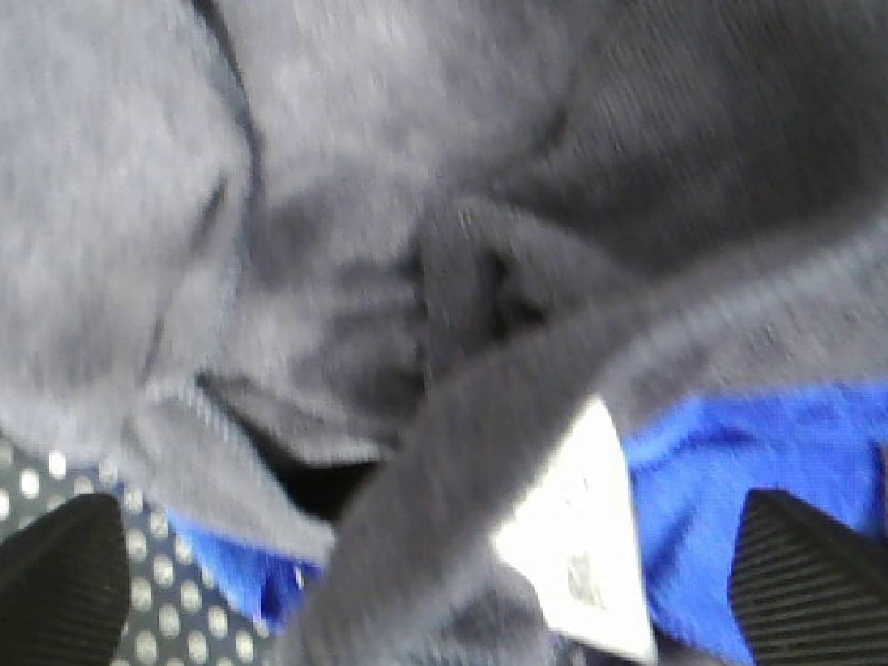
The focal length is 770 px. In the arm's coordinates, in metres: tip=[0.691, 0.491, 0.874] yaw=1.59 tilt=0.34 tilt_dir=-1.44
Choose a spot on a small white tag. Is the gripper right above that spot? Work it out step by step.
Small white tag: pixel (567, 539)
Spot straight below the gripper: (429, 547)
Offset right in the picture ≈ 0.021 m
Offset up in the picture ≈ 0.007 m
Picture right, in the arm's axes = (cos(yaw), sin(yaw)) = (cos(1.59), sin(1.59)) = (-0.019, 1.000)
Picture up, in the arm's axes = (-sin(yaw), cos(yaw)) = (-1.000, -0.019)
Move = offset right × picture right + offset up × picture up = 0.021 × (-0.019, 1.000) + 0.007 × (-1.000, -0.019) = (-0.007, 0.021) m
Target = tip + move = (0.691, 0.491) + (-0.007, 0.021) = (0.684, 0.512) m
Length of the move = √((-0.007)² + 0.021²) = 0.022 m
Lined up (within 0.02 m)? 0.022 ≥ 0.02, so no
